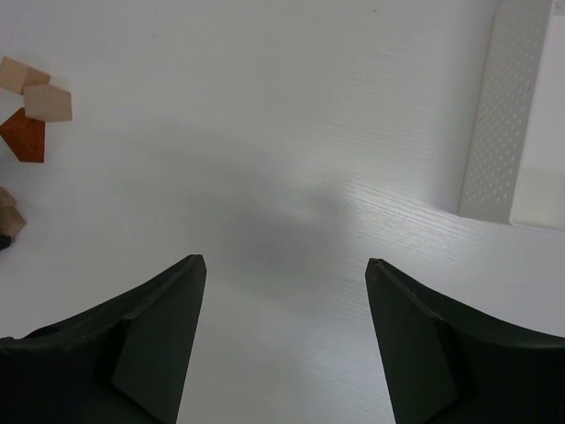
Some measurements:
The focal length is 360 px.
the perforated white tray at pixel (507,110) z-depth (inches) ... 10.9
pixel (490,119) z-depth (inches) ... 12.0
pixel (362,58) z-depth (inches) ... 13.7
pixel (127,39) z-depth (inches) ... 14.8
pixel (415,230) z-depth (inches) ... 13.7
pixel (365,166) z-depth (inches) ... 13.9
